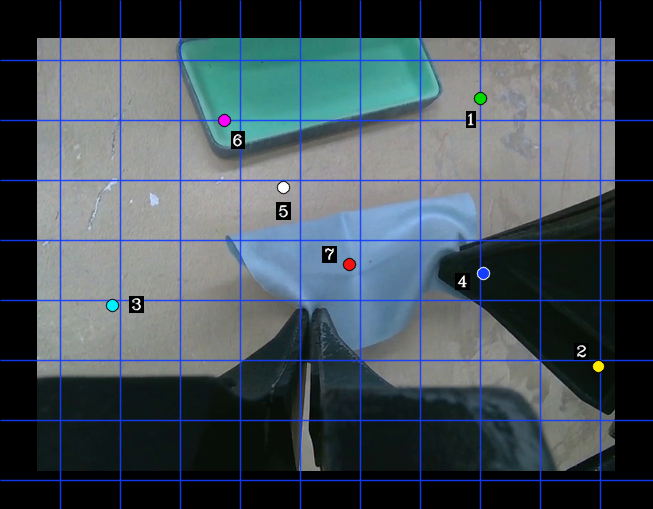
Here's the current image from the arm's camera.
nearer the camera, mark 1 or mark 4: mark 4
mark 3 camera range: 17.6 cm
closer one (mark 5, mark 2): mark 2
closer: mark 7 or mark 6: mark 7
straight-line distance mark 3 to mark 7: 12.2 cm
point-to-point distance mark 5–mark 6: 5.2 cm
